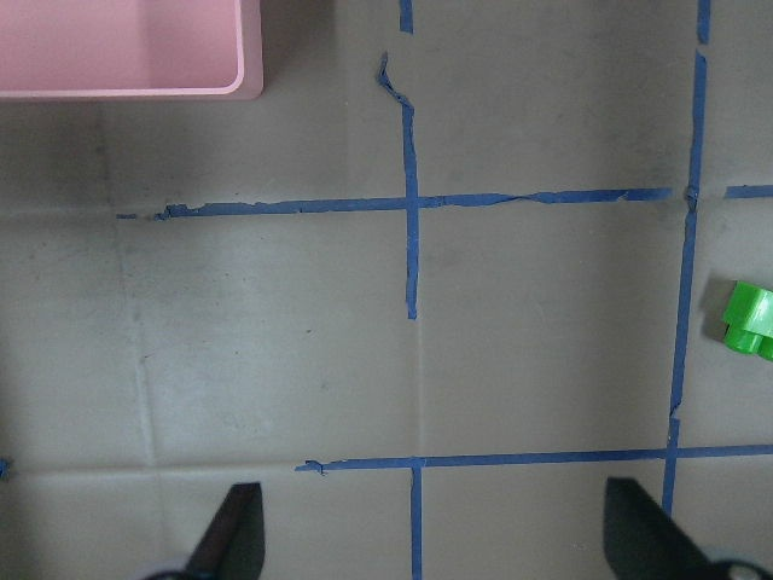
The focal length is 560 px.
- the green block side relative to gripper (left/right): Right
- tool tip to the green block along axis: 31 cm
